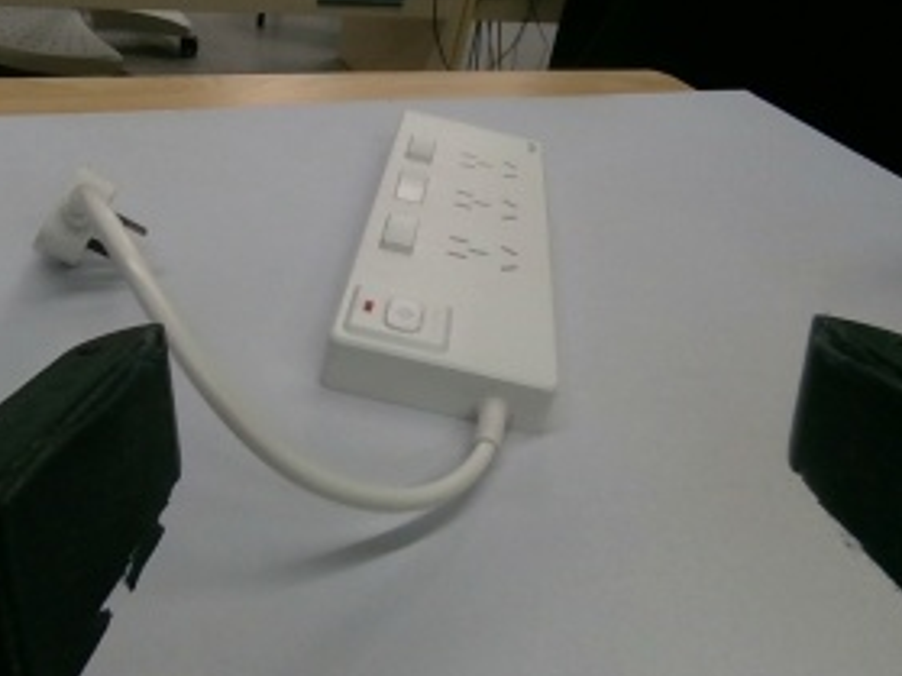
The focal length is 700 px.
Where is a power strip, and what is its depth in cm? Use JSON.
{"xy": [441, 334], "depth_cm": 26.0}
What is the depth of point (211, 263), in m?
0.31
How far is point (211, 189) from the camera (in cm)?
35.3
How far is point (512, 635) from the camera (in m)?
0.20
